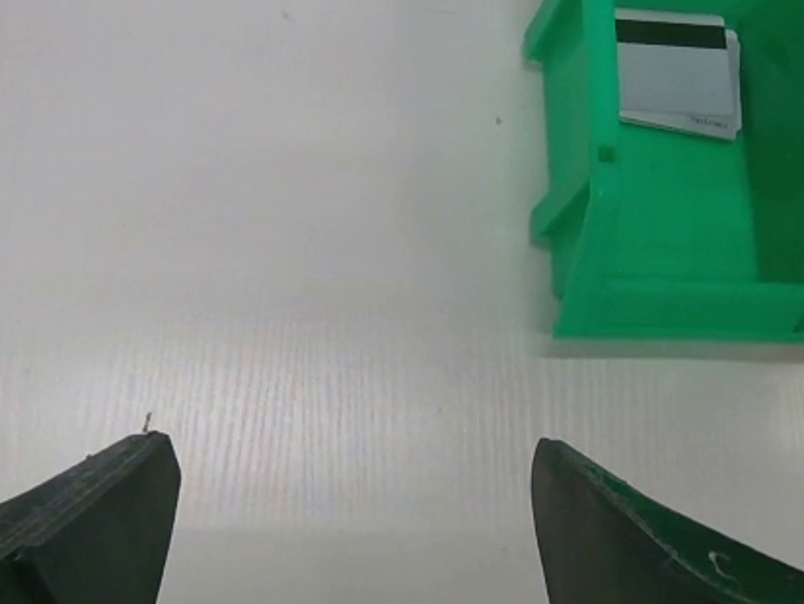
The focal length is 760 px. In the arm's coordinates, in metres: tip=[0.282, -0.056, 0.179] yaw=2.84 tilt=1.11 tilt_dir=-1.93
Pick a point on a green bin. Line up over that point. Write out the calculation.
Green bin: at (697, 308)
Where the gripper would land: (319, 485)
Error right in the image ≈ 0.148 m
Error up in the image ≈ 0.069 m
Image right, in the arm's axes = (cos(yaw), sin(yaw)) = (cos(2.84), sin(2.84)) = (-0.955, 0.297)
Image up, in the arm's axes = (-sin(yaw), cos(yaw)) = (-0.297, -0.955)
Move = error right × image right + error up × image up = 0.148 × (-0.955, 0.297) + 0.069 × (-0.297, -0.955) = (-0.162, -0.022) m
Target = tip + move = (0.282, -0.056) + (-0.162, -0.022) = (0.120, -0.078) m
Distance to move = √((-0.162)² + (-0.022)²) = 0.163 m
Lined up already (within 0.02 m)? 0.163 ≥ 0.02, so no
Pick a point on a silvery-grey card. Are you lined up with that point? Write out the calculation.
Silvery-grey card: at (678, 71)
Where the gripper would land: (319, 485)
Error right in the image ≈ 0.166 m
Error up in the image ≈ 0.195 m
Image right, in the arm's axes = (cos(yaw), sin(yaw)) = (cos(2.84), sin(2.84)) = (-0.955, 0.297)
Image up, in the arm's axes = (-sin(yaw), cos(yaw)) = (-0.297, -0.955)
Move = error right × image right + error up × image up = 0.166 × (-0.955, 0.297) + 0.195 × (-0.297, -0.955) = (-0.216, -0.137) m
Target = tip + move = (0.282, -0.056) + (-0.216, -0.137) = (0.066, -0.193) m
Distance to move = √((-0.216)² + (-0.137)²) = 0.256 m
Lined up (within 0.02 m)? 0.256 ≥ 0.02, so no
